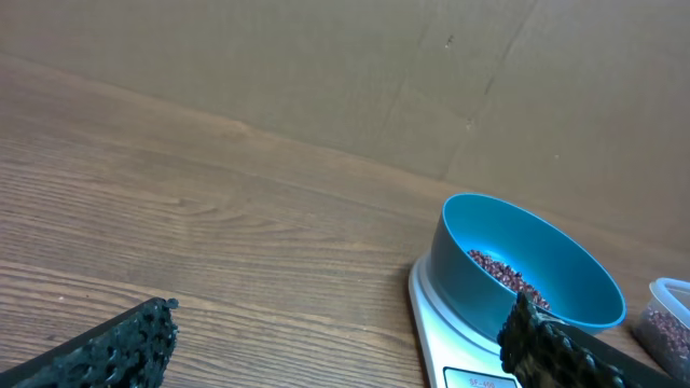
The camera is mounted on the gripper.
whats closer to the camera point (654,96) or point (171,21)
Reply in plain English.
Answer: Point (171,21) is closer to the camera.
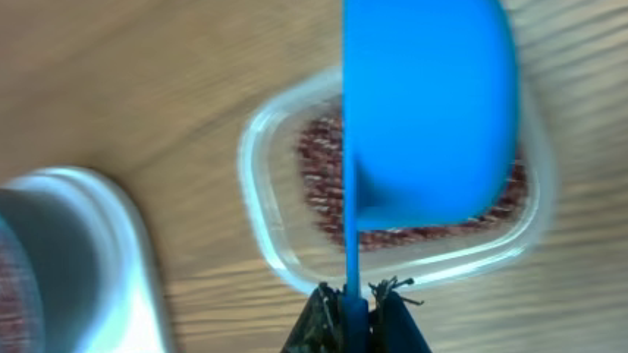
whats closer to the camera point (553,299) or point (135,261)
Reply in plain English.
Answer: Point (553,299) is closer to the camera.
